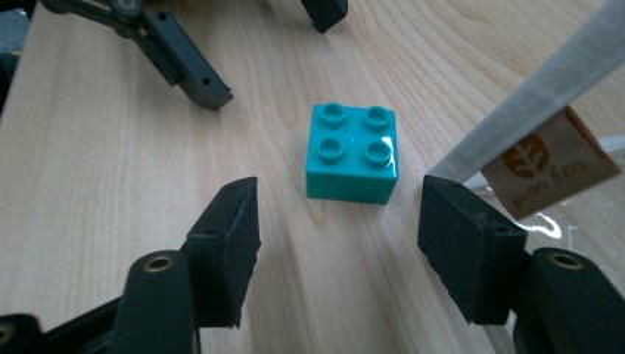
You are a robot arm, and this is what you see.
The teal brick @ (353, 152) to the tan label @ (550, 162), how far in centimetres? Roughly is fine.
6 centimetres

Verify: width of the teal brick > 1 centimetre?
yep

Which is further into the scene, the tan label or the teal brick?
the teal brick

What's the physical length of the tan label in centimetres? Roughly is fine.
3 centimetres

